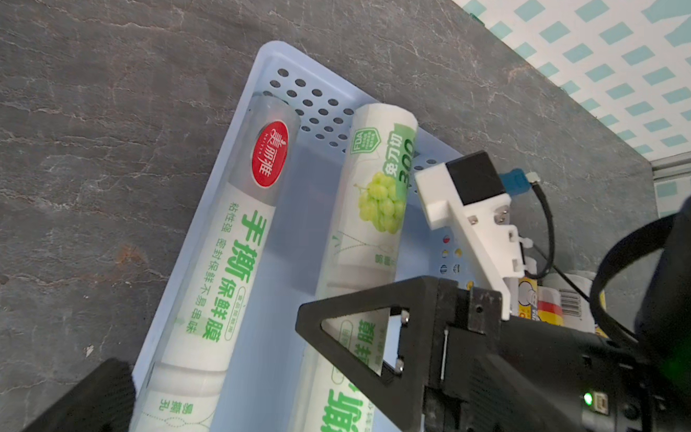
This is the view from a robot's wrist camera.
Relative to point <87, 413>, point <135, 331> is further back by 14.9 cm.
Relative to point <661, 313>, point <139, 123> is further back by 7.3 cm.
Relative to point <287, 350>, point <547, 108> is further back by 31.1 cm.
